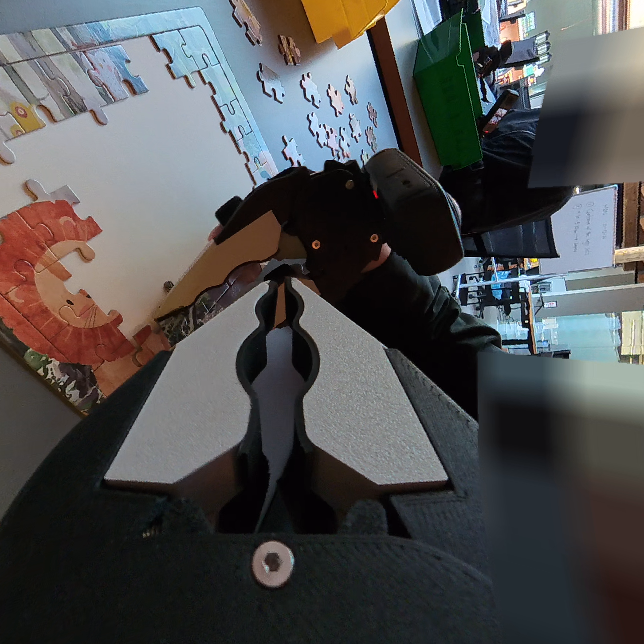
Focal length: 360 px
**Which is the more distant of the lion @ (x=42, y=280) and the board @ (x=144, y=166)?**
That would be the board.

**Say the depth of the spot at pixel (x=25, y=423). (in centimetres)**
It's 17.1 centimetres away.

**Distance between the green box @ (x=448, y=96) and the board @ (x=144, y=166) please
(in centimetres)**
Approximately 86.6 centimetres.

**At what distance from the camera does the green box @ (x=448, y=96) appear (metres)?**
About 0.870 metres from the camera.

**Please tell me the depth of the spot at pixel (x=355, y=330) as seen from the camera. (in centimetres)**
Close to 10.5 centimetres.

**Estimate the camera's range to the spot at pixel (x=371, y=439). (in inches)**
Roughly 2.9 inches from the viewpoint.

